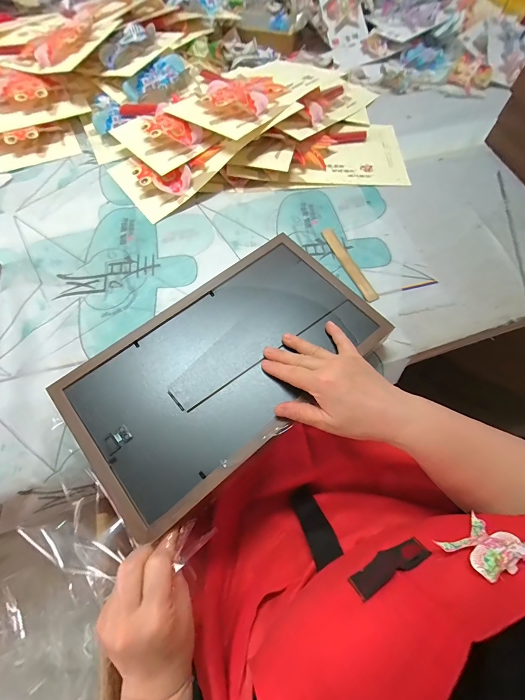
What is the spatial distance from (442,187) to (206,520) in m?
0.668

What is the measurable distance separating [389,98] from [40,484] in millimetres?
986

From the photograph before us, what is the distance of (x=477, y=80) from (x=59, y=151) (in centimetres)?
91.6

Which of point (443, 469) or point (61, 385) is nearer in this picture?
point (443, 469)

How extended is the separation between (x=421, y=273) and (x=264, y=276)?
9.44 inches

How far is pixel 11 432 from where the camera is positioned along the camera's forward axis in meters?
0.361

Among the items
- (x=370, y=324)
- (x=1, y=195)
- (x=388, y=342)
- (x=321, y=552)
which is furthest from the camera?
(x=1, y=195)

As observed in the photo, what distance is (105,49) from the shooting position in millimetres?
612

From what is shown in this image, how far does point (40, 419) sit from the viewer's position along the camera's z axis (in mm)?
363

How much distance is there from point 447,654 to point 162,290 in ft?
1.469

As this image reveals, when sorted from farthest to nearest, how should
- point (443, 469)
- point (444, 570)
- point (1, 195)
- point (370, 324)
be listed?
point (1, 195)
point (370, 324)
point (443, 469)
point (444, 570)

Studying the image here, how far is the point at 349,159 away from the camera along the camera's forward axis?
0.580 metres

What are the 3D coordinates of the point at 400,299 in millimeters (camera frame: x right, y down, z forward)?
(193, -70, 435)

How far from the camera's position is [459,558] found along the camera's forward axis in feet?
0.716

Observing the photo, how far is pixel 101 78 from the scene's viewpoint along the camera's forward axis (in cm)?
62.4

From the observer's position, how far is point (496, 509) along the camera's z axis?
0.288 metres

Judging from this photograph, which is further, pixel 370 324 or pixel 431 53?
pixel 431 53

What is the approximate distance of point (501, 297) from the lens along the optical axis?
440 mm

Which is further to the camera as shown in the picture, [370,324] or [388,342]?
[388,342]

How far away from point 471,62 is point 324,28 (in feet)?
1.218

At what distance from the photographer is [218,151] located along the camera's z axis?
1.710ft

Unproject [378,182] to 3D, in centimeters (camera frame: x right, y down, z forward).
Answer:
(20.6, -29.8, 55.2)

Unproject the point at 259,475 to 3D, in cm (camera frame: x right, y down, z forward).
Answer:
(-0.4, 17.4, 43.1)
